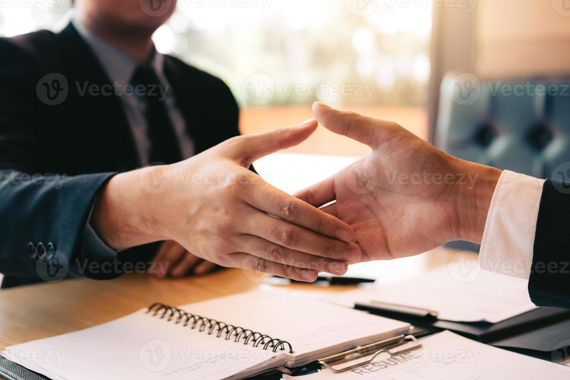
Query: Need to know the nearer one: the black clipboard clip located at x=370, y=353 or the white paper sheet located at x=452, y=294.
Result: the black clipboard clip
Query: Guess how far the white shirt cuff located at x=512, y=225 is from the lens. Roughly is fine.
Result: roughly 53 cm
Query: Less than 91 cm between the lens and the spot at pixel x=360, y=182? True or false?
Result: true
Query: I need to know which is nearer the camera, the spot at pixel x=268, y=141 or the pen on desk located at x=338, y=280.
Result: the spot at pixel x=268, y=141
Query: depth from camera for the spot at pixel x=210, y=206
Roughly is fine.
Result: roughly 53 cm
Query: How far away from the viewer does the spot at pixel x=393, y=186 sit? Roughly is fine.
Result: roughly 59 cm
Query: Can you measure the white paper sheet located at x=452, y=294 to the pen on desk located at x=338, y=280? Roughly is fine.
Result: roughly 11 cm
